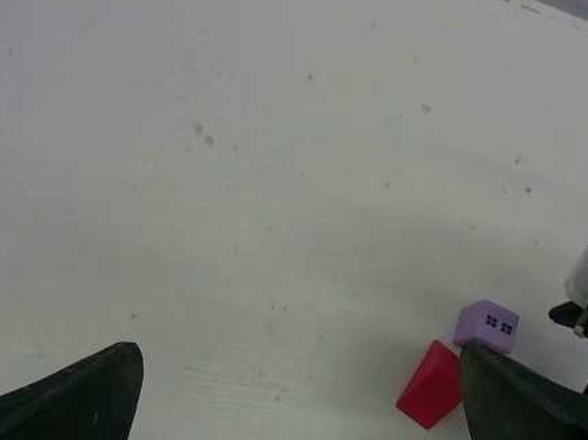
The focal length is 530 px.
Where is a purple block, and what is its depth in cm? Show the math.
Location: (488, 322)
Edge pixels: (458, 319), (516, 333)
Size in pixels = √((516 − 458)² + (333 − 319)²) = 60 px
Physical size ≈ 4.1 cm
Distance = focal length × physical size / size in pixels = 530 × 4.1 / 60 = 36.2 cm
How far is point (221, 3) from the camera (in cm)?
40.0
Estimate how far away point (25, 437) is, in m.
0.09
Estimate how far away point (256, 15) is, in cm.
40.7
